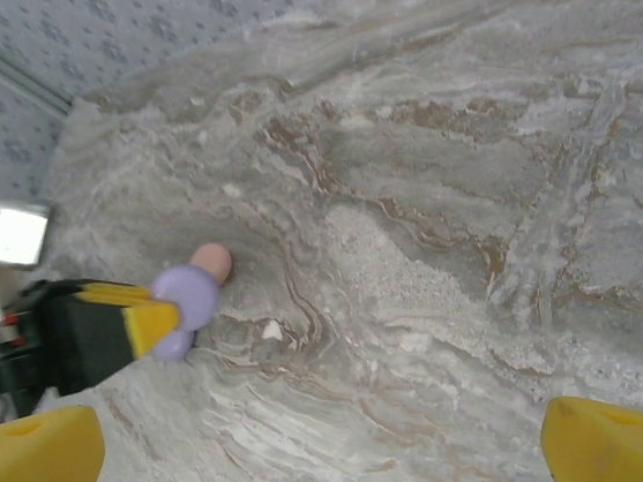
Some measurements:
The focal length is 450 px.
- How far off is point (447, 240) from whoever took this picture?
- About 35.9 cm
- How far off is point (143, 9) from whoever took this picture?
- About 63.9 cm
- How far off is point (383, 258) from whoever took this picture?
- About 38.0 cm
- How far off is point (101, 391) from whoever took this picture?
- About 48.9 cm
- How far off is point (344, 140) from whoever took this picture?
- About 45.3 cm
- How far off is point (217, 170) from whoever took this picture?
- About 53.4 cm
